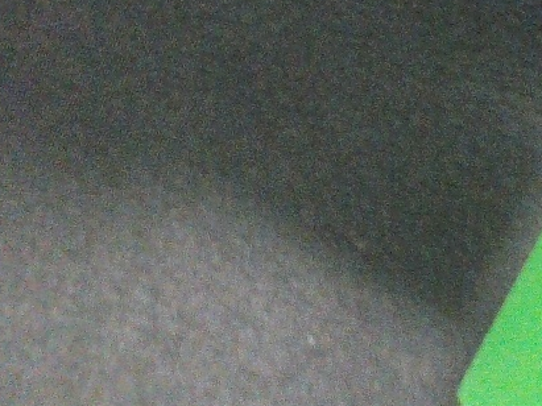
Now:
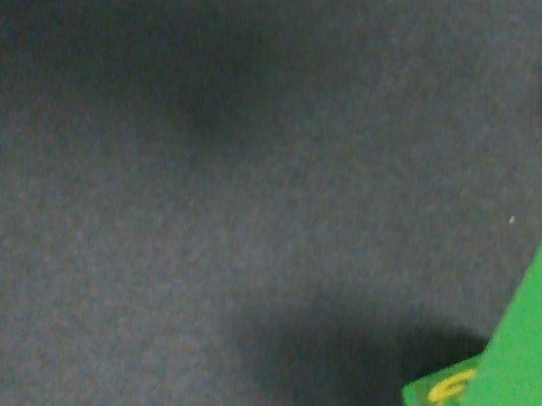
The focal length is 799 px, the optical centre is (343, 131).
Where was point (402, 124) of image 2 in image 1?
out of view
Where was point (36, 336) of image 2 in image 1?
out of view
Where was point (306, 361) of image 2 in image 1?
out of view
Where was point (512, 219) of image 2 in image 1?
out of view
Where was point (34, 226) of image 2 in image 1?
out of view
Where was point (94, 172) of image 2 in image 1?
out of view
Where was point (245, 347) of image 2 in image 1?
out of view
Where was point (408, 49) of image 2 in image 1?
out of view
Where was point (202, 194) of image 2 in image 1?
out of view
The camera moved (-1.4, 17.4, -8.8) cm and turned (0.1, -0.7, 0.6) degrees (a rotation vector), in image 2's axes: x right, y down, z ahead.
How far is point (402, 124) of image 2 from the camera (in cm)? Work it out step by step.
Same point in image 1: out of view, so can't triangulate
Estimated depth ~ 21.9 cm
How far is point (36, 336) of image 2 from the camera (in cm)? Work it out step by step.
Same point in image 1: out of view, so can't triangulate
Estimated depth ~ 22.2 cm
